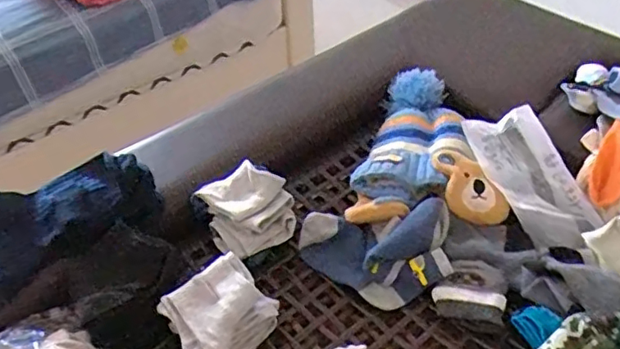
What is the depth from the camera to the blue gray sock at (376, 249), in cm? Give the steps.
Edges: (300, 255), (447, 256)
Actual size across the line of sight: about 17.0 cm
Size in the image = sqrt((447 - 300)^2 + (256 - 255)^2) = 147 px
Focal length: about 590 px
Distance = focal length * actual size / size in the image = 590 * 17.0 / 147 = 68.2 cm
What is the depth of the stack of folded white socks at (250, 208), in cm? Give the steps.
Edges: (242, 161), (279, 245)
Actual size across the line of sight: about 11.0 cm
Size in the image = sqrt((279 - 242)^2 + (245 - 161)^2) = 92 px
Distance = focal length * actual size / size in the image = 590 * 11.0 / 92 = 70.5 cm
